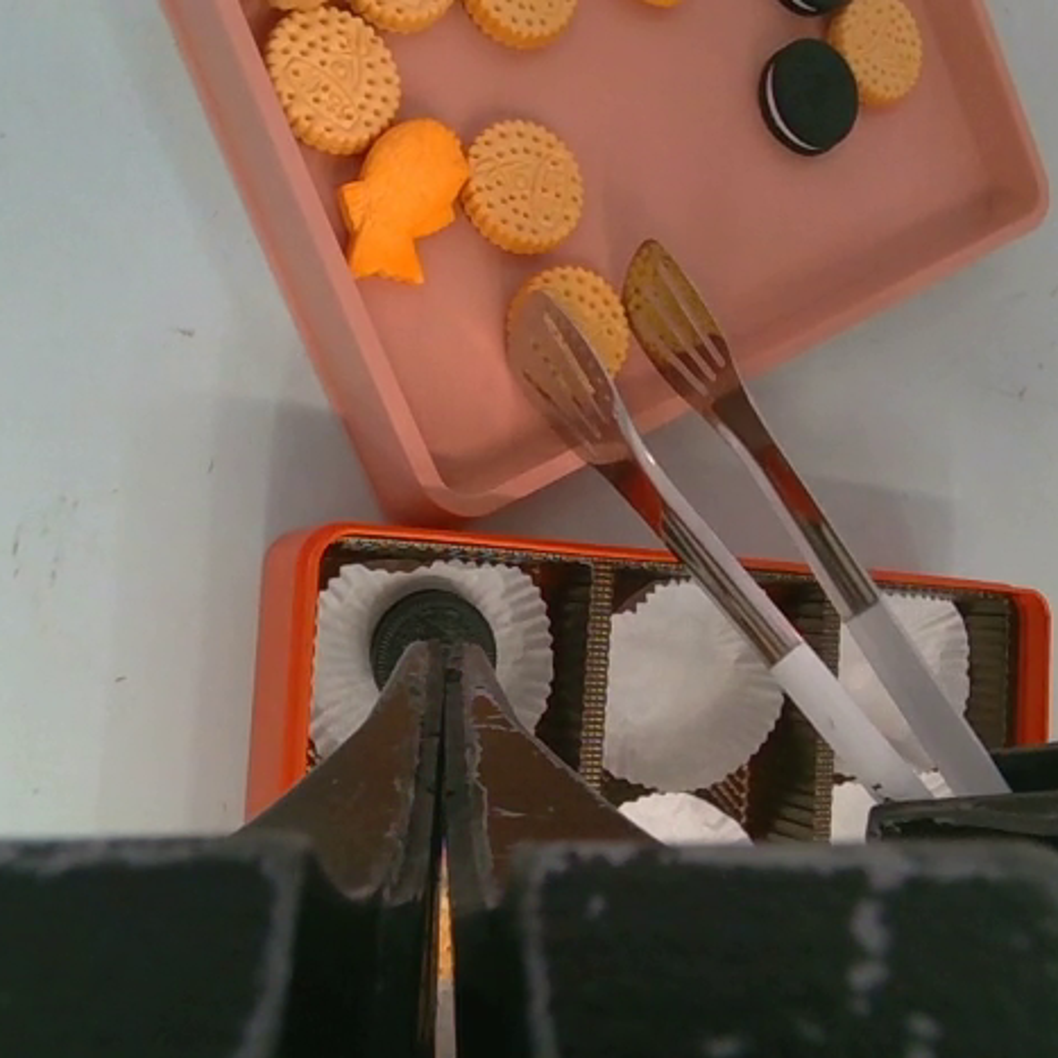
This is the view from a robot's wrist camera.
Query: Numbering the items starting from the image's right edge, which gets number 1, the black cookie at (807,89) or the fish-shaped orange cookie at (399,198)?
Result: The black cookie.
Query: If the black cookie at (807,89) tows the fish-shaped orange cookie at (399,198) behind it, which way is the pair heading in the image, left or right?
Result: Right.
